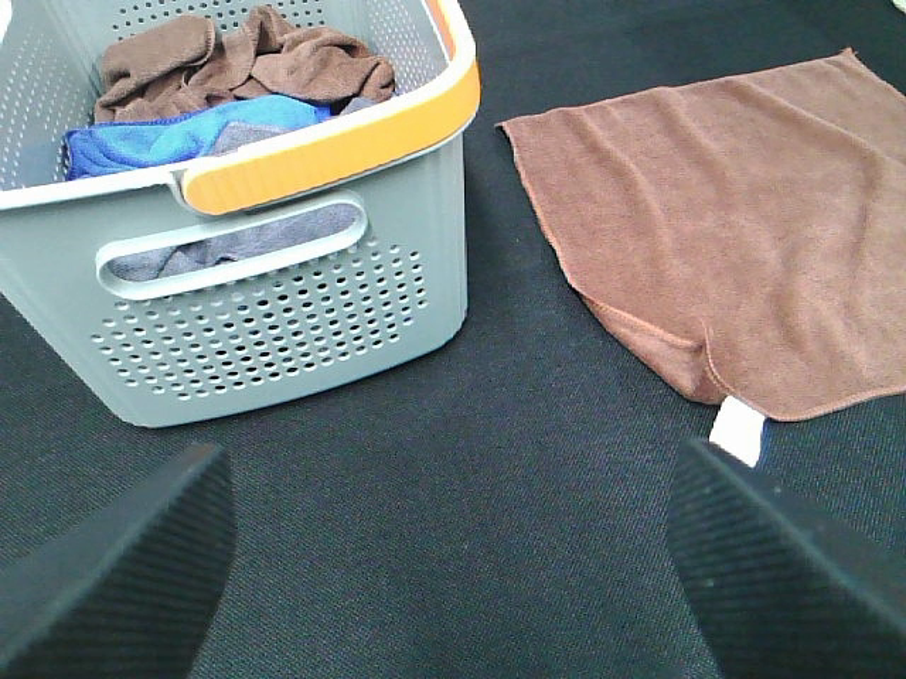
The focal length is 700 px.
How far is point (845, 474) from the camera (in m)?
0.379
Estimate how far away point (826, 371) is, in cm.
42.0
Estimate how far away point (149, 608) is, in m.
0.090
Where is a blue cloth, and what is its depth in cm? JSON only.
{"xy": [171, 135], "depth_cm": 49.8}
